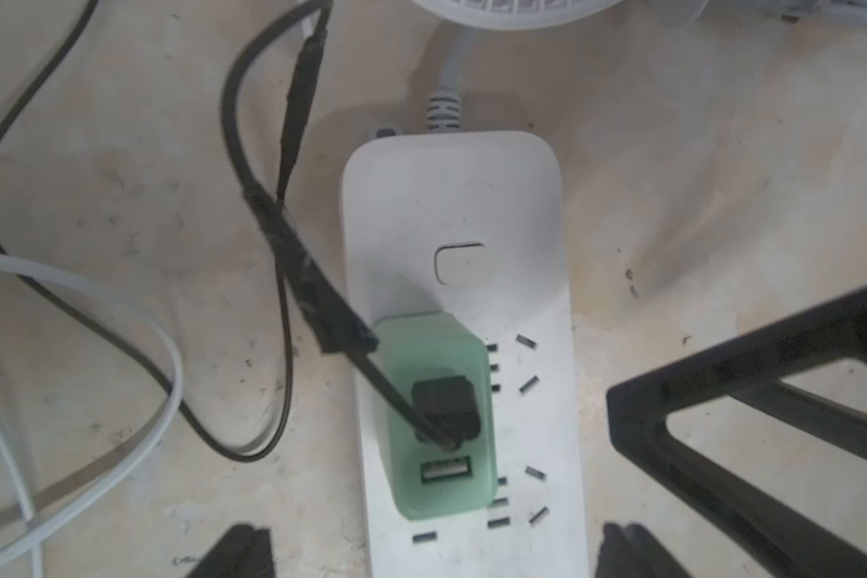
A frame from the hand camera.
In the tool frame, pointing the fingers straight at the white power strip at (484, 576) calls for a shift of 23 mm to the right and 78 mm down.
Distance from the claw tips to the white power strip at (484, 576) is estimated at 90 mm.
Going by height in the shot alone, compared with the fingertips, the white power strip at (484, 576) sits lower.
